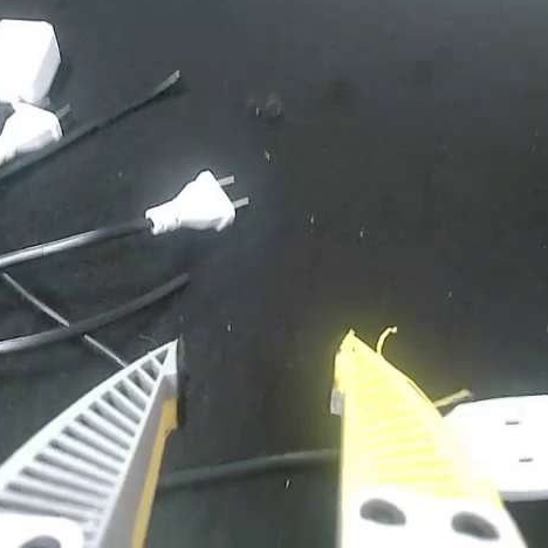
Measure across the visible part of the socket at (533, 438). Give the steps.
Actual size ≈ 3.2 cm
Edges: (530, 396), (538, 499)
Size in the image = √((538 − 530)² + (499 − 396)²) = 103 px
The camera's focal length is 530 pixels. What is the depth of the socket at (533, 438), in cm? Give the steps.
Distance = focal length × actual size ÷ size in the image = 530 × 3.2 ÷ 103 = 16.5 cm
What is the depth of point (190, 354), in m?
0.207
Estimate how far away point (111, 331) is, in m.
0.211
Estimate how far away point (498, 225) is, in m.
0.254
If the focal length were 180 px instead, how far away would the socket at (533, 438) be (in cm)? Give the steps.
Distance = focal length × actual size ÷ size in the image = 180 × 3.2 ÷ 103 = 5.6 cm
